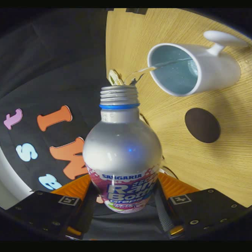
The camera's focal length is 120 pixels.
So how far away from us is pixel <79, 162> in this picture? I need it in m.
0.706

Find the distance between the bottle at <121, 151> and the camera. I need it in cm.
7.9

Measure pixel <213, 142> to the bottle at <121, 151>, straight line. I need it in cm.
16.4

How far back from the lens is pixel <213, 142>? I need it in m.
0.161

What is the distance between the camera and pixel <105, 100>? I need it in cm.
8.5

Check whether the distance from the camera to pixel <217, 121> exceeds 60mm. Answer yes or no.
yes

